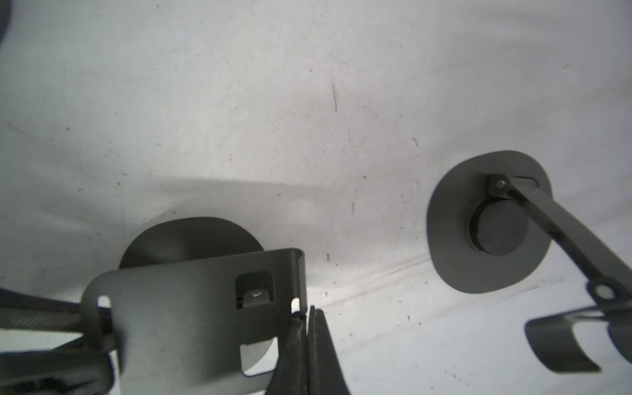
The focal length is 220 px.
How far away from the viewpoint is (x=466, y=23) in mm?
120

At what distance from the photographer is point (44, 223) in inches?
4.64

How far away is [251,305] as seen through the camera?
9.4 cm

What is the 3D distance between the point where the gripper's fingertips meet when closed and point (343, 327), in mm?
55

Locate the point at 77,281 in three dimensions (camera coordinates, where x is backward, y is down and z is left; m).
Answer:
(-0.123, 0.044, 0.128)

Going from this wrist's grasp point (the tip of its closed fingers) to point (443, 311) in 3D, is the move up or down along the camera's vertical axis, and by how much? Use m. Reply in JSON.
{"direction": "down", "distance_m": 0.018}

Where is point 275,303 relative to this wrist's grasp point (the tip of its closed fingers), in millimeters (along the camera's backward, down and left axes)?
(0, -8, 14)

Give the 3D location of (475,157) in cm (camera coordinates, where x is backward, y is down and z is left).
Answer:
(-12.9, -2.2, -9.9)

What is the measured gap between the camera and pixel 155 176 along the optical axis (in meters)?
0.12

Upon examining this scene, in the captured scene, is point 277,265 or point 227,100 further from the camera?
point 227,100

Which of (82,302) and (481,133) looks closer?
(82,302)

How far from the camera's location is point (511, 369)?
152 millimetres

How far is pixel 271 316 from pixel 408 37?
14.8cm

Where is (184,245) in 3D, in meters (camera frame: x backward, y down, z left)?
(-0.120, 0.024, 0.066)

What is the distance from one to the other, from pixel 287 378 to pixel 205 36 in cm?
14.0

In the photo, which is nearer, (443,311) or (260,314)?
(260,314)

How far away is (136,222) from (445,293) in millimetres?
188

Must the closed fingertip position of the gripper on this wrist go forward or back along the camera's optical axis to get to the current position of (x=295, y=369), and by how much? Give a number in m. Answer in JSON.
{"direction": "back", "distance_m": 0.032}

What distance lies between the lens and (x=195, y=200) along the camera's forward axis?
0.12m

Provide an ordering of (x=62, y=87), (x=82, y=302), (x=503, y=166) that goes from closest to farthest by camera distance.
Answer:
1. (x=82, y=302)
2. (x=62, y=87)
3. (x=503, y=166)

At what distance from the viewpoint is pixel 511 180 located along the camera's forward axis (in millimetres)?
125

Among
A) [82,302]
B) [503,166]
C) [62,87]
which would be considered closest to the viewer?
[82,302]

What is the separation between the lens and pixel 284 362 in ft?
0.22

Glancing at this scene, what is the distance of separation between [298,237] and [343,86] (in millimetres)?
82

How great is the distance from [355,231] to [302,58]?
3.66 inches

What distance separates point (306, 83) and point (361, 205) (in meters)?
0.07

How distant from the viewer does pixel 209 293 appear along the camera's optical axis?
0.298 feet
